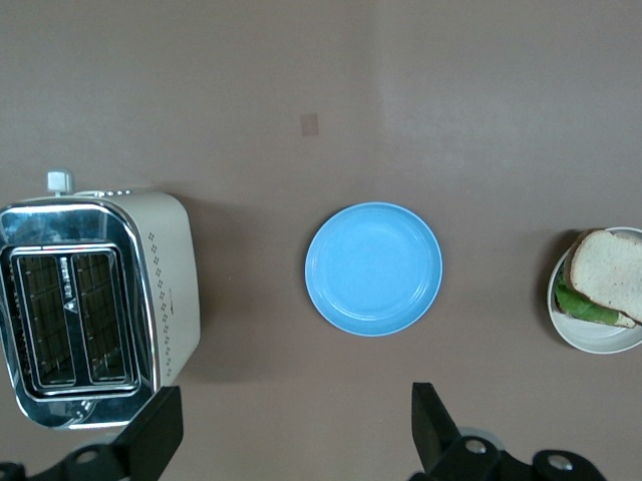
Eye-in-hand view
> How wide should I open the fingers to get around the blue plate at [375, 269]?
19.8 cm
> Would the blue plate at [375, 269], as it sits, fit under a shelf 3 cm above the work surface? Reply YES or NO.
YES
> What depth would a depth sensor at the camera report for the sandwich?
57.0 cm
